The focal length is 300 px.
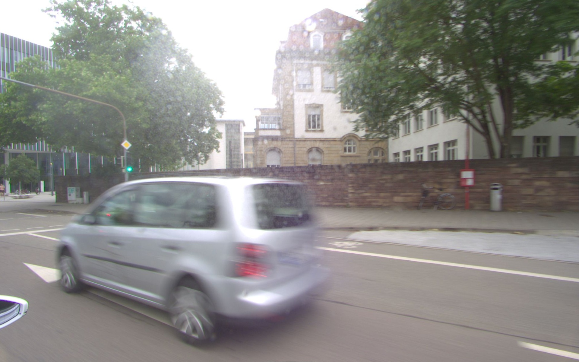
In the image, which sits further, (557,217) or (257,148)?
(257,148)

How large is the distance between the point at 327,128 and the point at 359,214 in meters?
21.3

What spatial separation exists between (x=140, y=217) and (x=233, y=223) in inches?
59.9

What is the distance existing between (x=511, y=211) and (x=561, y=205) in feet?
6.32

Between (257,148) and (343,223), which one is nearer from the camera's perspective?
(343,223)

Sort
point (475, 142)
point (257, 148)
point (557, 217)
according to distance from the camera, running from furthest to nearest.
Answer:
point (257, 148) → point (475, 142) → point (557, 217)

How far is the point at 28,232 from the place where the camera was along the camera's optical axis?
9.76 m

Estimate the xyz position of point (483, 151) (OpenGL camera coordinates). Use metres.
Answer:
(13.29, 2.32, -20.35)

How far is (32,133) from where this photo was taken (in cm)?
2341

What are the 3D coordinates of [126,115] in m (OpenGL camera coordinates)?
(-10.30, 4.27, -18.67)

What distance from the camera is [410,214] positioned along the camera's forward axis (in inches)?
502

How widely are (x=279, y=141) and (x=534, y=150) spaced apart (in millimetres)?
21984

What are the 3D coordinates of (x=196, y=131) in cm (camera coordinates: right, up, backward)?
(-857, 486, -2718)

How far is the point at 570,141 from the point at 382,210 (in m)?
17.5

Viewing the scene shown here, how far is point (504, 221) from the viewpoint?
34.2 feet

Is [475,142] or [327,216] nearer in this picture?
[327,216]

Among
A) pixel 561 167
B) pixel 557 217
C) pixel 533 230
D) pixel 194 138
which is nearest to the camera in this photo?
pixel 533 230

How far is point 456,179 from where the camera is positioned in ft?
45.4

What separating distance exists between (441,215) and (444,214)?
0.58 m

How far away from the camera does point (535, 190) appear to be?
41.9 feet

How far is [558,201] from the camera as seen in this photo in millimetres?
12518

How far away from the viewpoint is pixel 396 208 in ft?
48.7

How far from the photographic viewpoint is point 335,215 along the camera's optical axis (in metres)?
3.45
